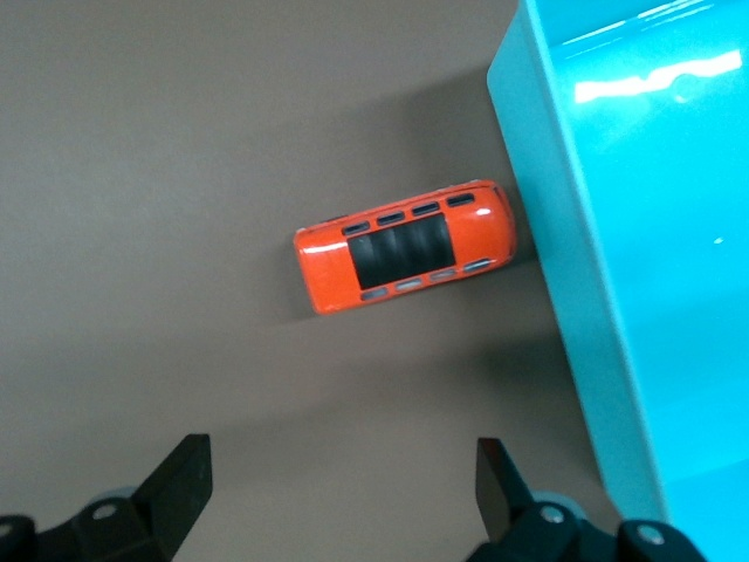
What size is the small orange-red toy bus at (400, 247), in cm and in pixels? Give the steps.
Real size ≈ 11.3 cm
Edge pixels: (303, 274), (512, 217)
Size in pixels = √((512 − 303)² + (274 − 217)²) = 217 px
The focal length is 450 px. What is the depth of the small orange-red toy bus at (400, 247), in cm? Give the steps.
Depth = focal length × real size ÷ size in pixels = 450 × 11.3 ÷ 217 = 23.4 cm
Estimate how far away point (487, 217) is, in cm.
23.2
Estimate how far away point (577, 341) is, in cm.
25.6
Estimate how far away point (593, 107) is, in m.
0.271
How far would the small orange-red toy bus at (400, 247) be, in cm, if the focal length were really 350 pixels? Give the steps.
Depth = focal length × real size ÷ size in pixels = 350 × 11.3 ÷ 217 = 18.2 cm
